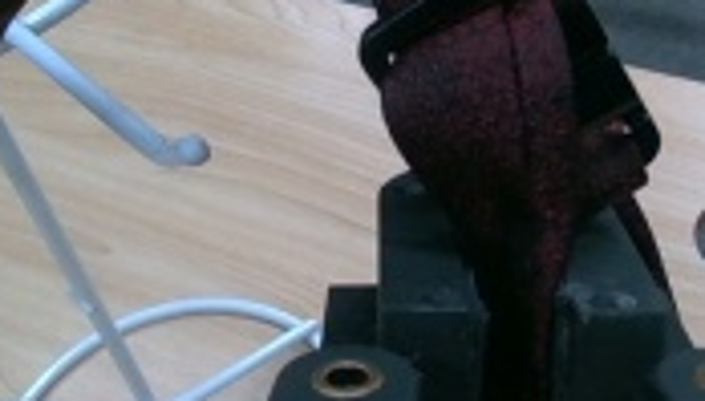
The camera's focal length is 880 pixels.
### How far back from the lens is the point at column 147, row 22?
Depth: 49.0 cm.

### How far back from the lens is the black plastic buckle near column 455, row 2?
Depth: 8.2 cm.

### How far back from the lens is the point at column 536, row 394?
Depth: 8.4 cm.

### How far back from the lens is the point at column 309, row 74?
Depth: 44.1 cm.

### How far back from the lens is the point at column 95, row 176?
Depth: 41.3 cm.

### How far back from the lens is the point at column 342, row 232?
Depth: 36.9 cm.

